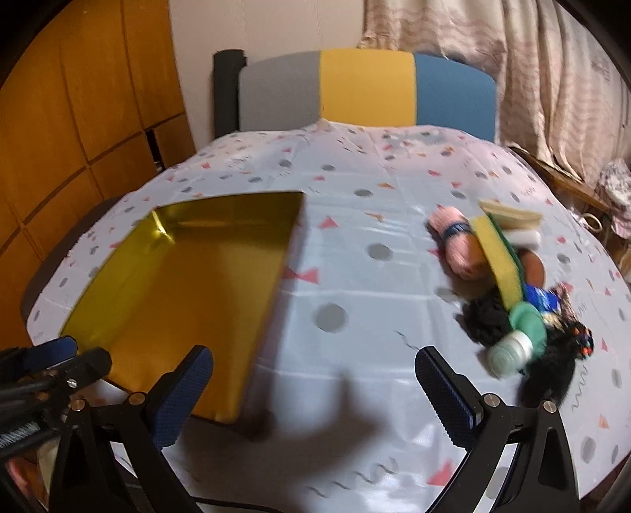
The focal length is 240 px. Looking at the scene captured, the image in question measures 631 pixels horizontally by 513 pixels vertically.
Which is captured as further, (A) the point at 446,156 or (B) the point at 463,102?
(B) the point at 463,102

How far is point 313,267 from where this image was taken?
0.275 meters

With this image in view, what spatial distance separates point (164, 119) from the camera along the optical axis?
937 mm

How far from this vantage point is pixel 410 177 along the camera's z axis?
474mm

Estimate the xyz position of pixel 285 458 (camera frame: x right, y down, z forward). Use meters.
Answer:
(-0.021, 0.135, 0.141)

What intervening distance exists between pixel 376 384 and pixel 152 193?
2.227ft

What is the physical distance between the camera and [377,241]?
302mm

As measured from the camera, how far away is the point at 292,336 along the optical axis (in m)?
0.215

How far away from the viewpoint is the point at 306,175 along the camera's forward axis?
1.522 feet

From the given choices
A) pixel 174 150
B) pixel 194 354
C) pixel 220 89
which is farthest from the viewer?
pixel 174 150

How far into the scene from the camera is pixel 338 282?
258 mm

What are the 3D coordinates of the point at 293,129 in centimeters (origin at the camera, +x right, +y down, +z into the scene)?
(-8.3, -60.1, 86.9)

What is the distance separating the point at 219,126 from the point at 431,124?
0.980 m

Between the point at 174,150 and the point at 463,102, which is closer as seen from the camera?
the point at 463,102

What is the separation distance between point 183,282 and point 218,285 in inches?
2.10

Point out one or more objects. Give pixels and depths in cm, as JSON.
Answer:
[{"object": "yellow sponge", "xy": [495, 261], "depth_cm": 19.3}]

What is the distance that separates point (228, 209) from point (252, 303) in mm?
167

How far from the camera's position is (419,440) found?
142mm
